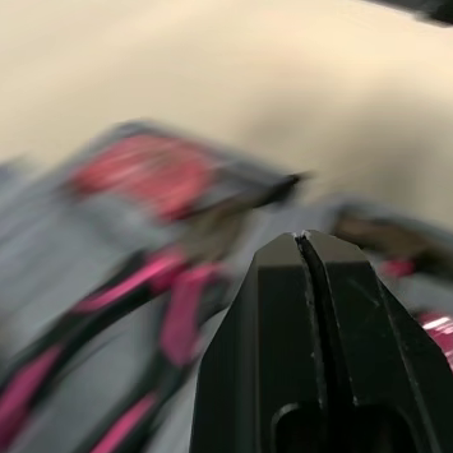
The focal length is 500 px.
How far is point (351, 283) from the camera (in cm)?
7.1
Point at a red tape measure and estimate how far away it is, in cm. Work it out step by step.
Position in the image: (163, 174)
Endpoints: (99, 155), (204, 189)
Size in pixels = √((204 − 99)² + (189 − 155)²) = 110 px
Real size ≈ 6.2 cm
Depth = focal length × real size ÷ size in pixels = 500 × 6.2 ÷ 110 = 28.2 cm
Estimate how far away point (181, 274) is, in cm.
21.9
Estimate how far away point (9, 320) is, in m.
0.19
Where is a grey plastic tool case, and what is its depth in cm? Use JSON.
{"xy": [41, 249], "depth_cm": 22.3}
